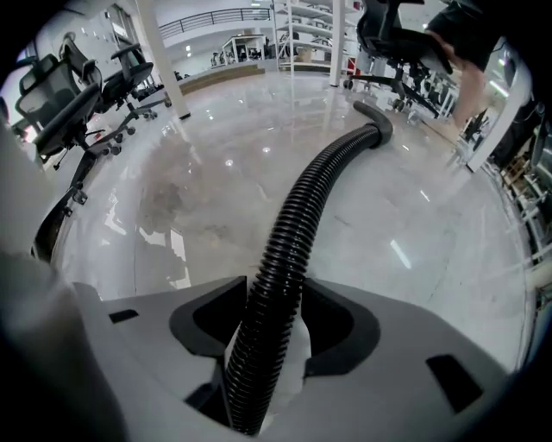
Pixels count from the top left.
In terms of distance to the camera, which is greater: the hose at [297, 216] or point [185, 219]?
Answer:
Farther: point [185, 219]
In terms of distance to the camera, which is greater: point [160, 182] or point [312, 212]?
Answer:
Farther: point [160, 182]
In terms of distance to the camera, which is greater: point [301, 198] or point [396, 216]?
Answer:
Farther: point [396, 216]
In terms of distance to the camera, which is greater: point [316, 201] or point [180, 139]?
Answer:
Farther: point [180, 139]
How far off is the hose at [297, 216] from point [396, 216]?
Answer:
Estimated: 14 cm.
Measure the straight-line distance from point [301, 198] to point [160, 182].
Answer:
Looks like 27 cm.
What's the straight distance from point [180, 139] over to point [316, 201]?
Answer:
That's roughly 42 cm.
